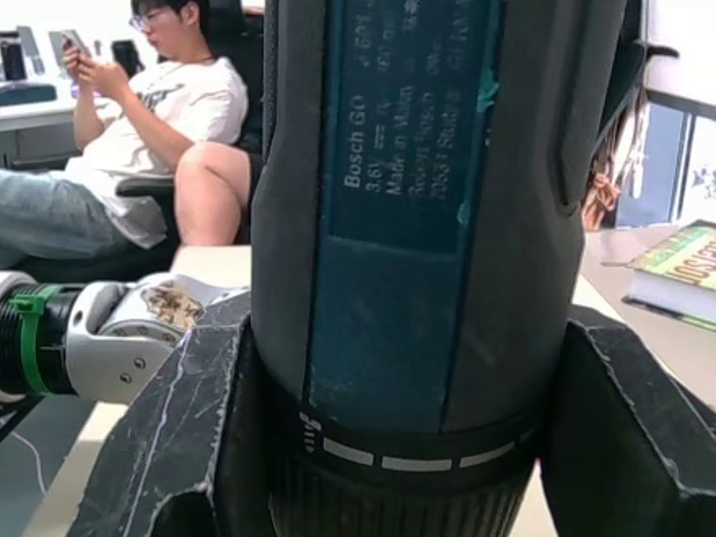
[request] Quick one: depth of point (x=309, y=44)?
[reply] 6.0 cm
[request] Please estimate how far point (x=191, y=122) lies from point (x=309, y=44).
[reply] 151.9 cm
[request] Need depth of point (x=406, y=240) from the camera.
[reply] 6.2 cm
